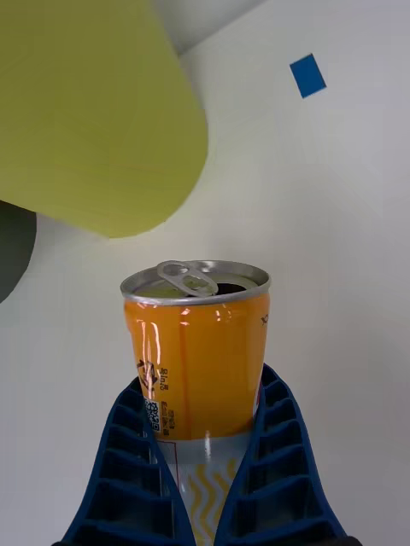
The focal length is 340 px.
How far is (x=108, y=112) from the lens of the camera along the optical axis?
0.606ft

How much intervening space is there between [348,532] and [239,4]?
1.363 ft

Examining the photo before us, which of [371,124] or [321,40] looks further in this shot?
[321,40]

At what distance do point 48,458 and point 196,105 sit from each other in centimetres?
31.7

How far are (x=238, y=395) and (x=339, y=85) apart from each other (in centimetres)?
25.1

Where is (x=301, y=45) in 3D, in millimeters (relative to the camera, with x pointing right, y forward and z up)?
(83, 275, 191)

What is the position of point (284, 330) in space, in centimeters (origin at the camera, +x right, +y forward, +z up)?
(5.6, 22.4, -3.7)

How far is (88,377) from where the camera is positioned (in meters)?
0.282

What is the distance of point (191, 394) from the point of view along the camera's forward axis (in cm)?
10.2

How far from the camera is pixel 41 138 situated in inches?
6.77

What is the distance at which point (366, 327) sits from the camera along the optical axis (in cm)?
20.4

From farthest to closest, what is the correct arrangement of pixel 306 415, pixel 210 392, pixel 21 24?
pixel 306 415
pixel 21 24
pixel 210 392

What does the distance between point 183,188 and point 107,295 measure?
0.372 ft

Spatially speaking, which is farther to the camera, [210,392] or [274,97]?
[274,97]

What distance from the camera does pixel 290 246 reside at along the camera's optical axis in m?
0.237

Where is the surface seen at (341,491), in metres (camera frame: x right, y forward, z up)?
(0.080, 0.189, -0.123)

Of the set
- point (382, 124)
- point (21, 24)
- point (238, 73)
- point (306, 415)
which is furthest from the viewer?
point (238, 73)

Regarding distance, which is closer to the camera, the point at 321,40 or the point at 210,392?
the point at 210,392

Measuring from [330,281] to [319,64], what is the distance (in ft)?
0.582

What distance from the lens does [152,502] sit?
3.41 inches

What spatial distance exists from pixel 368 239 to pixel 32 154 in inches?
8.12

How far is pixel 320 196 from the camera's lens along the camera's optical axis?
0.237m

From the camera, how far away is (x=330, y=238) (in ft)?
0.744
